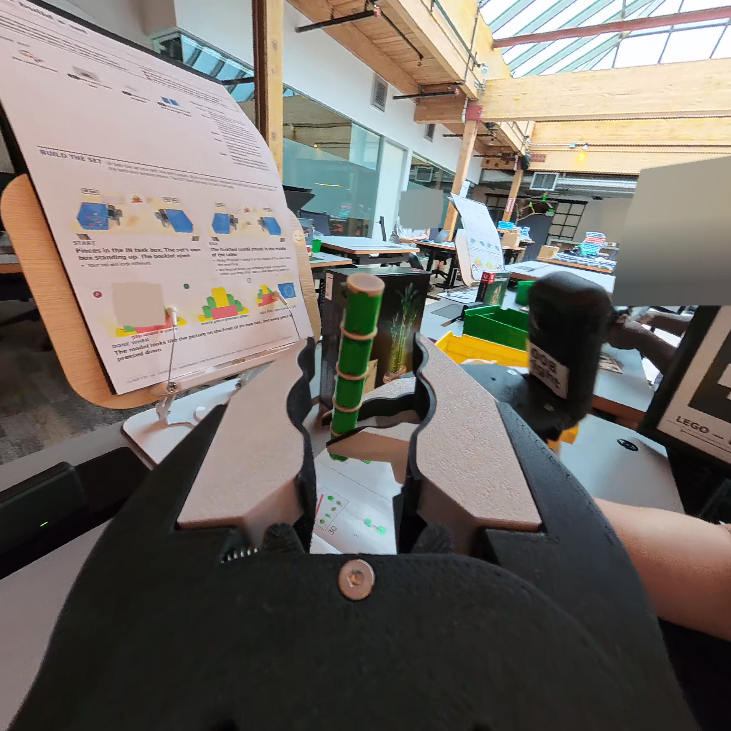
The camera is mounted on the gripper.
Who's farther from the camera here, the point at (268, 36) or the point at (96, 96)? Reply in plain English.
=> The point at (268, 36) is more distant.
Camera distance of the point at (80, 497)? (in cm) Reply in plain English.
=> Approximately 34.7 centimetres.
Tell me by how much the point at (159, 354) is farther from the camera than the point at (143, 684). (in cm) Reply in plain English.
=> The gap is 30.8 centimetres.
